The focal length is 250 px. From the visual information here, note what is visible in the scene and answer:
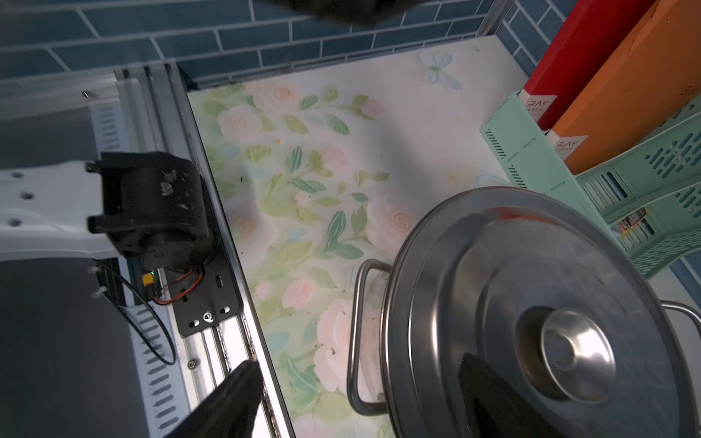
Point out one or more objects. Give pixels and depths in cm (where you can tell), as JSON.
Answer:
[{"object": "lid", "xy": [532, 289]}, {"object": "metal rail", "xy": [212, 342], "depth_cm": 30.2}]

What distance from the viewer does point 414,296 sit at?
0.629 ft

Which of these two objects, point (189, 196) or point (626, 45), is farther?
point (626, 45)

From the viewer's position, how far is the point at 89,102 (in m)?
0.379

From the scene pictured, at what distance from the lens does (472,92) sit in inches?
21.29

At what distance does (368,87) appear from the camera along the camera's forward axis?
491mm

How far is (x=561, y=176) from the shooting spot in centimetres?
40.9

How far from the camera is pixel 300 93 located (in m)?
0.456

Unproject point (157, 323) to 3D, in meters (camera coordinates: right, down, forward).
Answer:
(-0.239, 0.110, 0.299)

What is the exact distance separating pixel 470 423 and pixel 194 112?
0.502 metres

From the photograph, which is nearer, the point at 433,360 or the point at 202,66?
the point at 433,360

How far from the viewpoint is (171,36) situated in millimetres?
394

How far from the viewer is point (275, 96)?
44.4 cm

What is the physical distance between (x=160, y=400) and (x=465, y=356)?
0.345m

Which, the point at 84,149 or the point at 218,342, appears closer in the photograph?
the point at 218,342

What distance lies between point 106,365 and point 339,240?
12.03 inches

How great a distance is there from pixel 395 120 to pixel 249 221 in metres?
0.318

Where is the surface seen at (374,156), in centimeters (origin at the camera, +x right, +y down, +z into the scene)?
(3.7, -11.6, 43.8)
